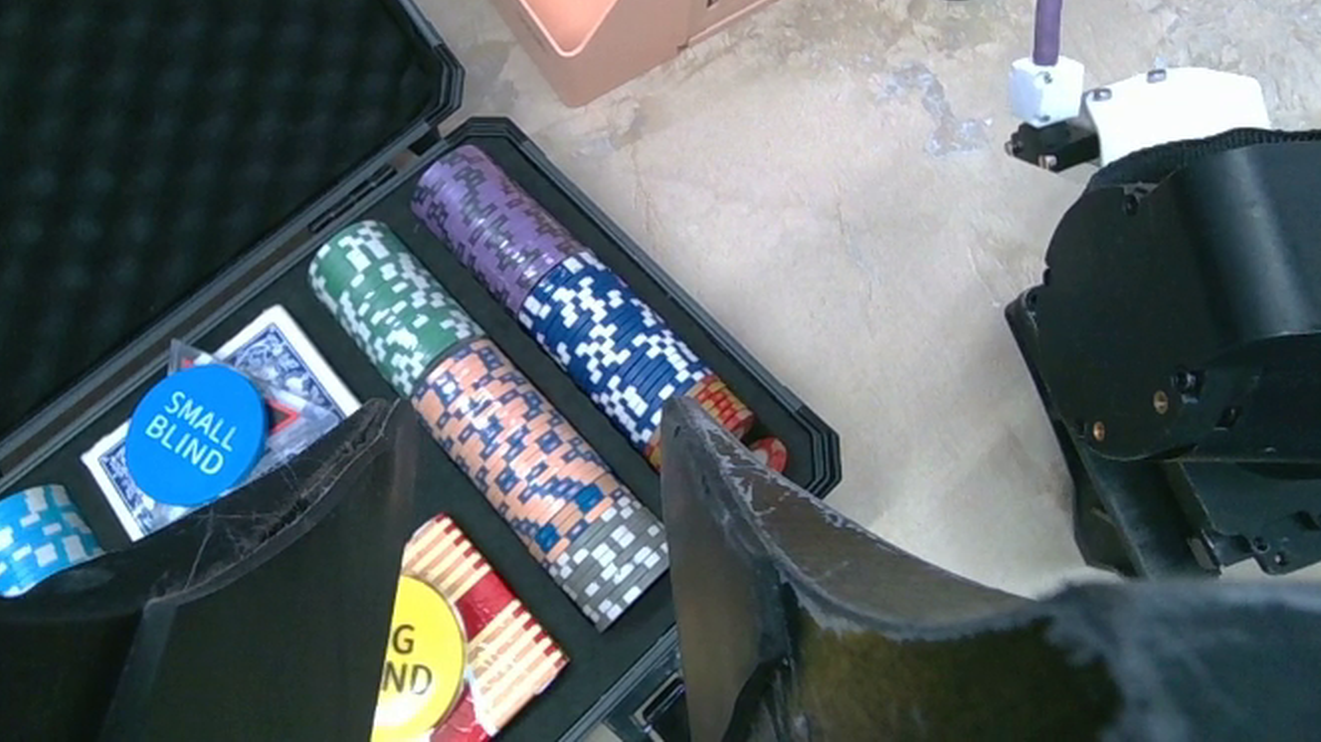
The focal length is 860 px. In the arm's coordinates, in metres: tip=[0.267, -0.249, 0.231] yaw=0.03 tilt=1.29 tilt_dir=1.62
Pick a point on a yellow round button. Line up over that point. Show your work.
Yellow round button: pixel (428, 647)
Spot straight below the gripper: (586, 545)
Error right in the image ≈ -0.048 m
Error up in the image ≈ -0.031 m
Image right, in the arm's axes = (cos(yaw), sin(yaw)) = (cos(0.03), sin(0.03)) = (1.000, 0.030)
Image up, in the arm's axes = (-sin(yaw), cos(yaw)) = (-0.030, 1.000)
Move = error right * image right + error up * image up = -0.048 * (1.000, 0.030) + (-0.031) * (-0.030, 1.000) = (-0.047, -0.032) m
Target = tip + move = (0.267, -0.249) + (-0.047, -0.032) = (0.220, -0.281) m
Length of the move = sqrt((-0.047)^2 + (-0.032)^2) = 0.057 m
Lined up before the move (within 0.02 m)? 0.057 >= 0.02, so no
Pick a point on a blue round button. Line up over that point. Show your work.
Blue round button: pixel (195, 432)
Spot straight below the gripper: (586, 545)
Error right in the image ≈ -0.134 m
Error up in the image ≈ 0.037 m
Image right, in the arm's axes = (cos(yaw), sin(yaw)) = (cos(0.03), sin(0.03)) = (1.000, 0.030)
Image up, in the arm's axes = (-sin(yaw), cos(yaw)) = (-0.030, 1.000)
Move = error right * image right + error up * image up = -0.134 * (1.000, 0.030) + 0.037 * (-0.030, 1.000) = (-0.135, 0.033) m
Target = tip + move = (0.267, -0.249) + (-0.135, 0.033) = (0.132, -0.216) m
Length of the move = sqrt((-0.135)^2 + 0.033^2) = 0.139 m
Lined up before the move (within 0.02 m)? 0.139 >= 0.02, so no
